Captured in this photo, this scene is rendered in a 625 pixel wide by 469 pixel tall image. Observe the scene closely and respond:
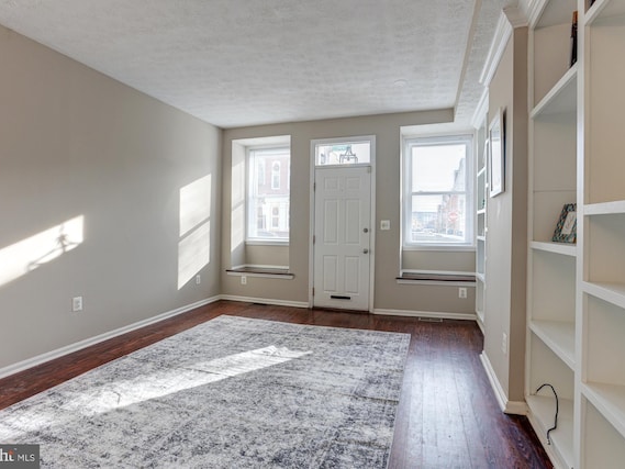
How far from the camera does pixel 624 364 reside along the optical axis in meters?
1.18

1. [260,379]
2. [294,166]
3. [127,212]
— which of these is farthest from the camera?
[294,166]

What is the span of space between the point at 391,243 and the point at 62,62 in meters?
3.90

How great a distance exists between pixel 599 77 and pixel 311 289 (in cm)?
398

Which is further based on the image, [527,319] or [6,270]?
[6,270]

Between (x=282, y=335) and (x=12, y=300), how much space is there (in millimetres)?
2266

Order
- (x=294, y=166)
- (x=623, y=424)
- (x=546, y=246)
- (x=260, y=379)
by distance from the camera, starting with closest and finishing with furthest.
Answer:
(x=623, y=424) → (x=546, y=246) → (x=260, y=379) → (x=294, y=166)

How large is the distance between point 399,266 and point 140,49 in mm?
3628

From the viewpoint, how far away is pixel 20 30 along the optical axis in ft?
8.53

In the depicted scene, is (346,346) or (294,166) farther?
(294,166)

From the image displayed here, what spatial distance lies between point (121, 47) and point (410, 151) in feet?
11.9

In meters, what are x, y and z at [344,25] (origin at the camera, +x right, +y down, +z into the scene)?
(0.24, -1.55, 2.51)

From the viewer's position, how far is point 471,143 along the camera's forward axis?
4.59 meters

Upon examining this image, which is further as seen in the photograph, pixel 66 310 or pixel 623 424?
pixel 66 310

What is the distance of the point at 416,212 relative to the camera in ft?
15.9

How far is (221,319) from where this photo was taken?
413 centimetres

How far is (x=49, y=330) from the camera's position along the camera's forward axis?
2.89 metres

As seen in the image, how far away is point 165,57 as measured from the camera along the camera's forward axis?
9.85 feet

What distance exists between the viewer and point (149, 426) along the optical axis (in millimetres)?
1893

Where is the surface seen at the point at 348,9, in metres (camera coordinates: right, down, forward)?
(0.25, -1.54, 2.32)

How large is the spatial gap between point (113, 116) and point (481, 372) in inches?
163

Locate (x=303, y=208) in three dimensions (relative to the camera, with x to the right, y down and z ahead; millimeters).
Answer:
(-126, -379, 4868)

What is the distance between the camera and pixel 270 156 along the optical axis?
18.2 feet
